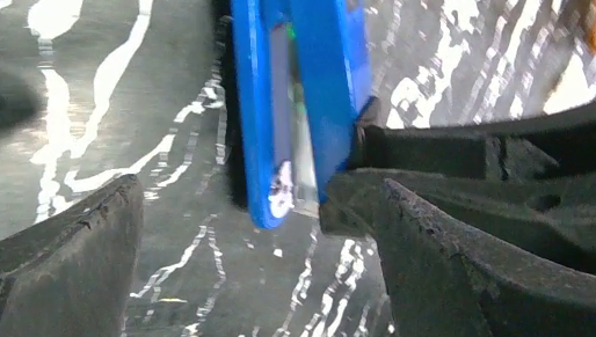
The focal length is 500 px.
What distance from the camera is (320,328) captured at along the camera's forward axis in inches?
14.04

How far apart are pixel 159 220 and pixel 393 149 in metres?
0.10

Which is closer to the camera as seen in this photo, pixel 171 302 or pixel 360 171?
pixel 360 171

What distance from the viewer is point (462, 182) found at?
0.562 feet

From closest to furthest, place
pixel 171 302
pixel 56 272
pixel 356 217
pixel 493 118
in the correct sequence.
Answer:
pixel 56 272 → pixel 356 217 → pixel 171 302 → pixel 493 118

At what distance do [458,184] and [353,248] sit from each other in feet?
0.59

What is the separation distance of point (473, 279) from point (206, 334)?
210 millimetres

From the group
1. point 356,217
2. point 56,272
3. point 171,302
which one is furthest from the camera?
point 171,302

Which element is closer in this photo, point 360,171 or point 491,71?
point 360,171

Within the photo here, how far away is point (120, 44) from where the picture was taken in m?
0.17

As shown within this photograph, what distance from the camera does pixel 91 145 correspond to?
174mm

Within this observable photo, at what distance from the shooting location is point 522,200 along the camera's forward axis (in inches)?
6.14

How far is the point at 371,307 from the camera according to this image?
405 mm

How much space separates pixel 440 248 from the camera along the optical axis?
98 millimetres

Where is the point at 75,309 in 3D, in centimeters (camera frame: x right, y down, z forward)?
(-4.4, 2.8, 9.8)

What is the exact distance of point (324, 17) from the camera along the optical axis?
0.17m

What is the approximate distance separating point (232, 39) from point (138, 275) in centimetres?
10.8

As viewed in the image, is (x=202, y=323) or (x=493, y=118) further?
(x=493, y=118)

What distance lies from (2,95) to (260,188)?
10.9cm

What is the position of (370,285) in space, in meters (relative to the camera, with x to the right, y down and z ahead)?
(0.053, 0.087, 0.387)

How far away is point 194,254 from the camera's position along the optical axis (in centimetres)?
23.6

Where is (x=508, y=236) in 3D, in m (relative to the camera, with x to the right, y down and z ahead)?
(0.062, 0.020, 0.154)

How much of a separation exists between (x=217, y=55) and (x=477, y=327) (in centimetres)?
14.8
